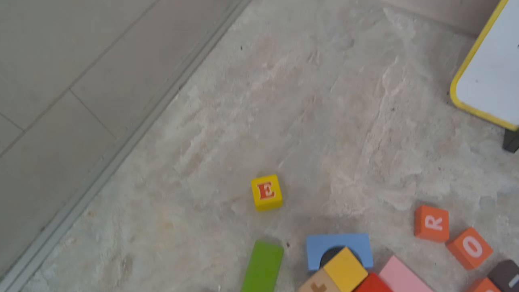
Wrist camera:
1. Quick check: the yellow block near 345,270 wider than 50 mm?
No.
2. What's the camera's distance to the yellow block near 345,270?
239 mm.
